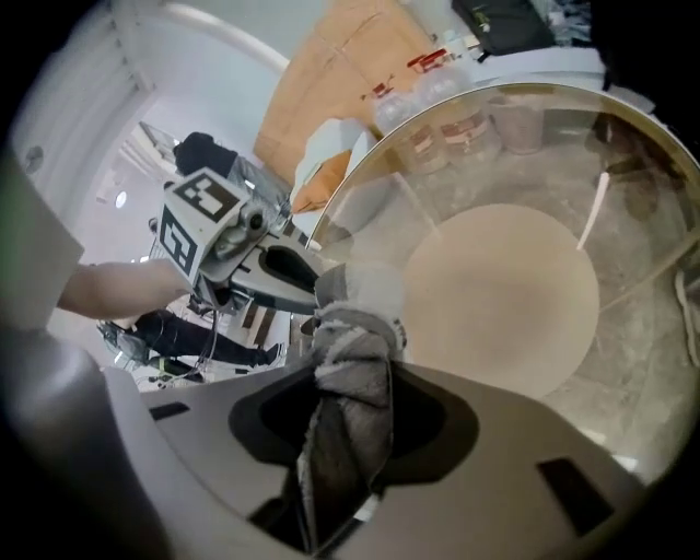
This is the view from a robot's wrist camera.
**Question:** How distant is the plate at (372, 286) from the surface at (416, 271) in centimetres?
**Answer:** 38.3 cm

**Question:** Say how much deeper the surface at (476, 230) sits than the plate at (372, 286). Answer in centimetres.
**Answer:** 24.5 cm

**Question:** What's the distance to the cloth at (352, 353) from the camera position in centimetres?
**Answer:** 8.1 cm

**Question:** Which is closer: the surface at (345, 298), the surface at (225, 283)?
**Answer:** The surface at (345, 298)

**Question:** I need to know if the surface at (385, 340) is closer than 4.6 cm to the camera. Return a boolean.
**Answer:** False

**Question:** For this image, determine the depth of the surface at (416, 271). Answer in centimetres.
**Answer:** 44.9 cm

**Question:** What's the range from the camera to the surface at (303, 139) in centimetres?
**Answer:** 111.9 cm

